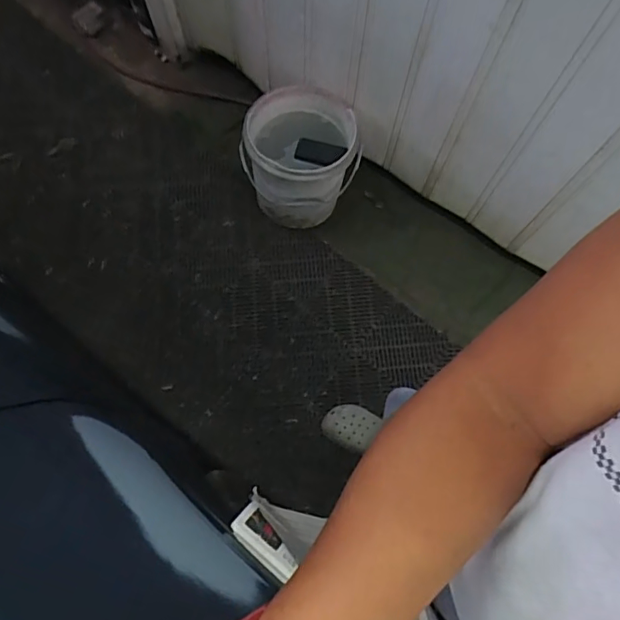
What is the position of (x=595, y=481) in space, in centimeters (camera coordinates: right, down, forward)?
(14.4, 8.6, 26.1)

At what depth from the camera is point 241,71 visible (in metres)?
1.687

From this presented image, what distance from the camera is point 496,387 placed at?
0.298 m

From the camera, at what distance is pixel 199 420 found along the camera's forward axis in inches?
55.49

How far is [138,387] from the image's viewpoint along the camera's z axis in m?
1.436

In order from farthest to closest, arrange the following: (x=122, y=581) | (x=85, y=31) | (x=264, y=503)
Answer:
(x=85, y=31)
(x=264, y=503)
(x=122, y=581)

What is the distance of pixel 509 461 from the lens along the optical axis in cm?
30.5

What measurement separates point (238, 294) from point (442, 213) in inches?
26.97

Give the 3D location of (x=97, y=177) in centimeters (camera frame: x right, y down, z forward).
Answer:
(-65.1, -40.8, 158.2)

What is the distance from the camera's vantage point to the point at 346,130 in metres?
1.415

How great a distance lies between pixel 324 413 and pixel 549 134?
89.2 centimetres

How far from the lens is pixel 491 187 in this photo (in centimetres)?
131.3

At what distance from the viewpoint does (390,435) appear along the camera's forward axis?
0.318 m

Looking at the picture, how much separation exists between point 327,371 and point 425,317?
0.338 m

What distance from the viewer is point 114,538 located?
1.530 ft

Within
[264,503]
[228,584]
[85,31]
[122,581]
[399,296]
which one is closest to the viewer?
[122,581]

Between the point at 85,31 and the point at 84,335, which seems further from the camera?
the point at 85,31

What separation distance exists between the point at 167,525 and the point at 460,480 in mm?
345

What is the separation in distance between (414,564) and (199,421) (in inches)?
46.66

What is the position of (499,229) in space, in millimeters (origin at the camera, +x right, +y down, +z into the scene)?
(531, -226, 1450)

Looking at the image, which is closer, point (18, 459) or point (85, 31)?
point (18, 459)

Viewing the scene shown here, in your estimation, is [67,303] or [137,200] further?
[137,200]

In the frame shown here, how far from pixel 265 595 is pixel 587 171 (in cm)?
105.9
